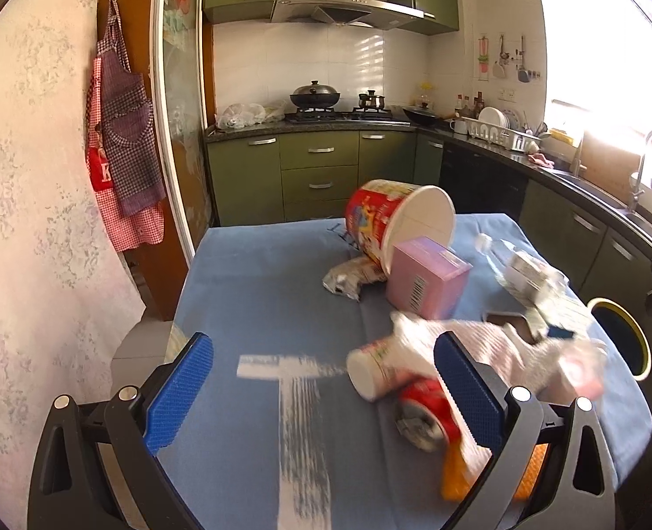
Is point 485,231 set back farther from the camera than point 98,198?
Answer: Nope
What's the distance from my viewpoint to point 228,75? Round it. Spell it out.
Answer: One hundred forty-six centimetres
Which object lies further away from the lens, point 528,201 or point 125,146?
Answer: Point 528,201
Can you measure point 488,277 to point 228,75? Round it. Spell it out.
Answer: One hundred ninety-five centimetres
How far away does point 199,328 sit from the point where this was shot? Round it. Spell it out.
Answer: Twenty-nine centimetres
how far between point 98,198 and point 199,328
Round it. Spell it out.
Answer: Eighty-two centimetres
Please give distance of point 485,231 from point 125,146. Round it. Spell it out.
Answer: One hundred eight centimetres
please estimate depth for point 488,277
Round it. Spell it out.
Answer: Thirty-seven centimetres
